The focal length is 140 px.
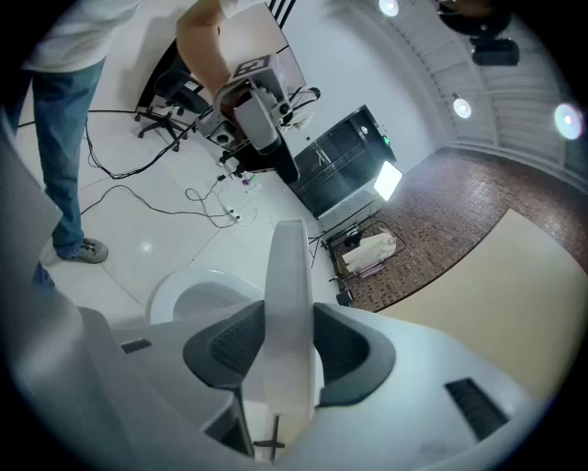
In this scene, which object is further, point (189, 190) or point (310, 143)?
point (310, 143)

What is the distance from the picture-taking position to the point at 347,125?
3.072 m

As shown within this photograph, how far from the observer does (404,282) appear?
1773 mm

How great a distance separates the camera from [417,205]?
2463 mm

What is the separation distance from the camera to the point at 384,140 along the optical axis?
3.075 m

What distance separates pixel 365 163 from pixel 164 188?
4545mm

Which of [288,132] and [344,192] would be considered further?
[344,192]

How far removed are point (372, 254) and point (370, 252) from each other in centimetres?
4.9

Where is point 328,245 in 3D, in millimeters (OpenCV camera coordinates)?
(1035, 307, 3650)

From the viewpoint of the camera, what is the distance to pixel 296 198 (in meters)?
4.013

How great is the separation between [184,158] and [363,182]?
4.399 meters

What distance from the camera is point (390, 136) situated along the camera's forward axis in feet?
9.781

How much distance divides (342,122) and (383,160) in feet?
5.422

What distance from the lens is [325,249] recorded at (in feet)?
11.295

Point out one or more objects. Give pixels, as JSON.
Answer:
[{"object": "bowl", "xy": [193, 295]}]

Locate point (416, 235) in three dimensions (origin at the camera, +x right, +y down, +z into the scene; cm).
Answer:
(241.8, 2.4, 210.9)

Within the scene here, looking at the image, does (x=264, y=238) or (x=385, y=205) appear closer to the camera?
(x=264, y=238)

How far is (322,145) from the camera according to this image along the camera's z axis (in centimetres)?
344.5
